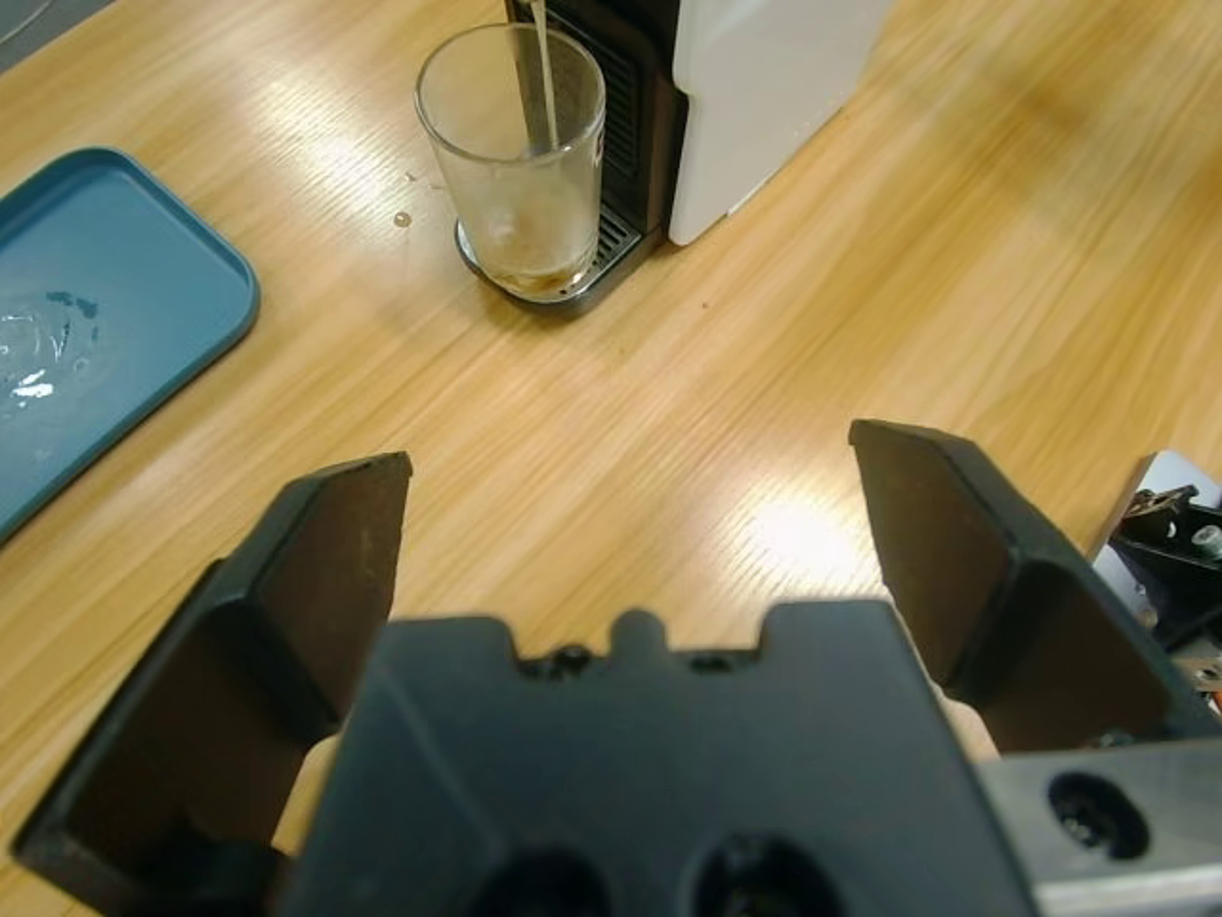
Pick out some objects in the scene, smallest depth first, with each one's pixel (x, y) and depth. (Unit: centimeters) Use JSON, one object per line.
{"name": "black mechanical device", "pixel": [279, 747], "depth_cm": 8.3}
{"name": "black white coffee machine", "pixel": [707, 100], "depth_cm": 23.6}
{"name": "clear drinking glass", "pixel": [514, 106], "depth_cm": 26.5}
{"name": "blue plastic tray", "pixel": [115, 295], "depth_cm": 30.0}

